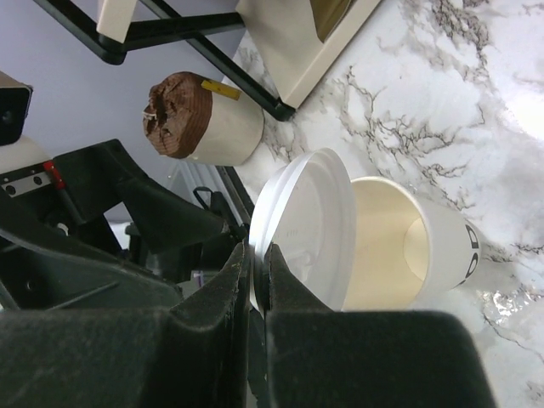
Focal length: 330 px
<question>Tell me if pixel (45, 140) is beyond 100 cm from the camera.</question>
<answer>No</answer>
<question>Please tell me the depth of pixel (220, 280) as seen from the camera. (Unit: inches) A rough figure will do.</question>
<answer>4 in</answer>
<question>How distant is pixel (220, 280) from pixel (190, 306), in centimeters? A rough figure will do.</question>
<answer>2 cm</answer>
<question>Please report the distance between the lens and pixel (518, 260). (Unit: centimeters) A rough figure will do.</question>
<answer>23 cm</answer>
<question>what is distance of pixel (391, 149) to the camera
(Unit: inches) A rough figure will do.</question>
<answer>13 in</answer>
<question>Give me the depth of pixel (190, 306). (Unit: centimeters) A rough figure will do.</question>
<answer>8 cm</answer>
